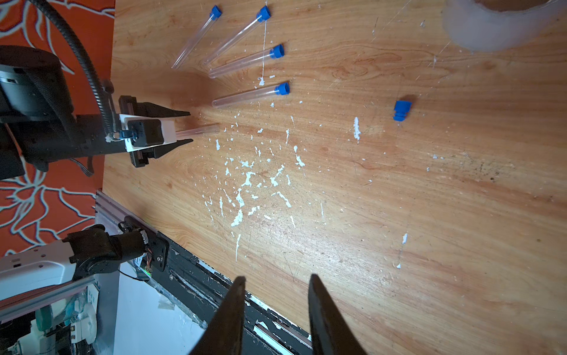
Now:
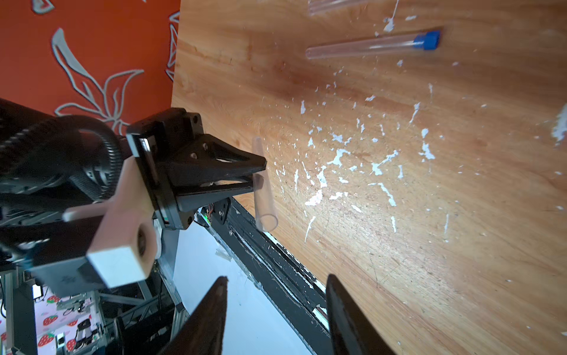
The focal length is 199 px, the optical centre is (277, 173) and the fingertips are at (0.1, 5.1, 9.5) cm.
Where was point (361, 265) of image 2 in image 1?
[280, 265]
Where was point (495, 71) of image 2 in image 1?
[320, 104]
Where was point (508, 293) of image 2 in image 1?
[365, 250]
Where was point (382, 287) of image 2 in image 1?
[297, 279]
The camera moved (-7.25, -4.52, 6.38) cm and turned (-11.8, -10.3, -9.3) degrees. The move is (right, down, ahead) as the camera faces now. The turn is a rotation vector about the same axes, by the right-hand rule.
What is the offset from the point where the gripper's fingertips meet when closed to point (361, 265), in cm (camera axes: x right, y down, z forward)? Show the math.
In image 1: (280, 265)
Lens distortion: small
Without the rotation = (280, 265) rotated by (11.8, 10.3, 9.3) degrees = (304, 222)
Disparity in x = 304 - 361 = -57 px
Pixels from centre = 304 - 277 = 27 px
Depth = (focal length · move right - pixels from centre · move ahead) / disparity = (199 · (-7.25) - 27 · 6.38) / (-57) = (-1442.75 - 172.26) / (-57) = -1615.01 / (-57) = 28.3 cm
Right of the camera ≈ 12.0 cm
Down from the camera ≈ 12.3 cm
From the fingertips = (right, down, depth) - fingertips = (12.0, 12.3, 28.3) - (0.1, 5.1, 9.5) = (11.9, 7.2, 18.8) cm
Is that point where the fingertips would close? no
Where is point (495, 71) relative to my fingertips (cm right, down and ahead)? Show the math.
In image 1: (320, 104)
Lens distortion: small
Without the rotation = (320, 104) rotated by (11.8, 10.3, 9.3) degrees = (382, 60)
Disparity in x = 382 - 495 = -113 px
Pixels from centre = 382 - 277 = 105 px
Depth = (focal length · move right - pixels from centre · move ahead) / disparity = (199 · (-7.25) - 105 · 6.38) / (-113) = (-1442.75 - 669.9) / (-113) = -2112.65 / (-113) = 18.7 cm
Right of the camera ≈ 20.6 cm
Down from the camera ≈ -8.9 cm
From the fingertips = (right, down, depth) - fingertips = (20.6, -8.9, 18.7) - (0.1, 5.1, 9.5) = (20.5, -14.0, 9.2) cm
Is that point where the fingertips would close? no
